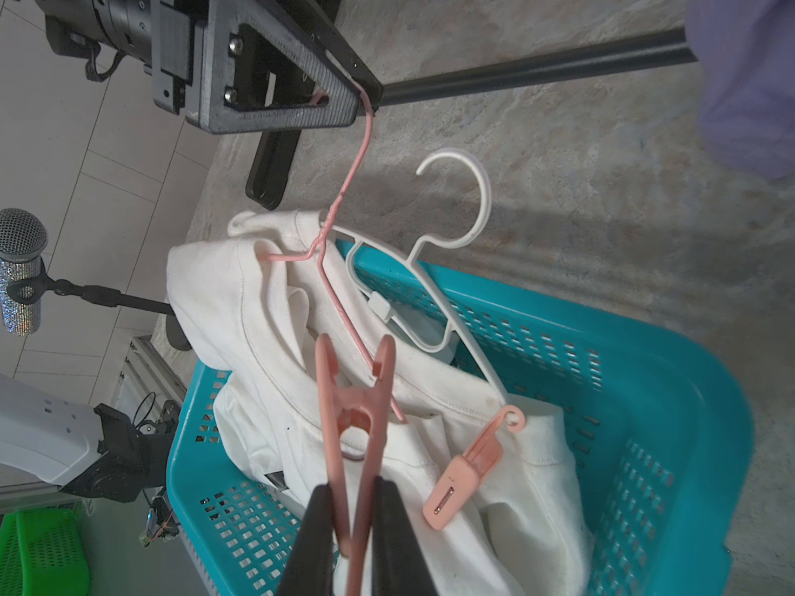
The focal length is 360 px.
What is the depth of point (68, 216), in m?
0.62
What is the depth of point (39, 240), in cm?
39.7
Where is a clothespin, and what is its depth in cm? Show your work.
Pixel: (471, 466)
Edges: (426, 522), (518, 408)
Apparent size = √((518 − 426)² + (522 − 408)²) = 146 px
Actual size ≈ 7.7 cm
Distance = focal length × actual size ÷ apparent size = 360 × 7.7 ÷ 146 = 19.0 cm
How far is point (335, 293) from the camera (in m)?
0.26
